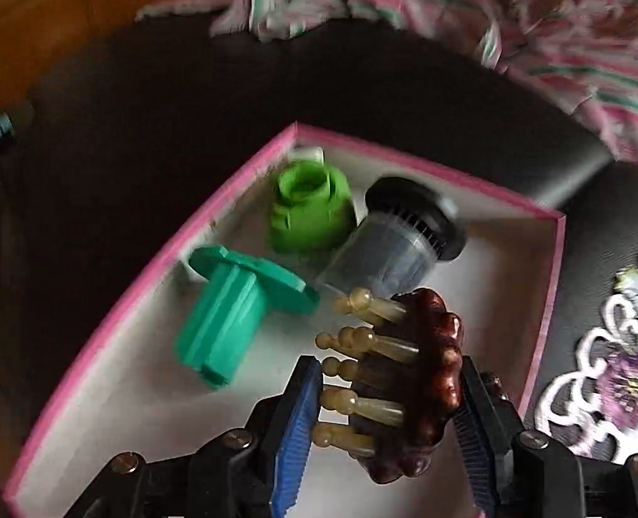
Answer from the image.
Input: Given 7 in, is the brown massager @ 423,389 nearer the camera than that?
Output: Yes.
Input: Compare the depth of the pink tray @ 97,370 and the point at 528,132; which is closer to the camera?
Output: The pink tray @ 97,370.
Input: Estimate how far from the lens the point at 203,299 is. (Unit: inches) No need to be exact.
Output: Approx. 7 in.
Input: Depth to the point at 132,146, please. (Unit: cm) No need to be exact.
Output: Approx. 34 cm.
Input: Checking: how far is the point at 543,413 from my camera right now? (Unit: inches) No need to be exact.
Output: Approx. 6 in.
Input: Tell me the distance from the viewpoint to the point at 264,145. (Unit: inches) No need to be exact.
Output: Approx. 12 in.
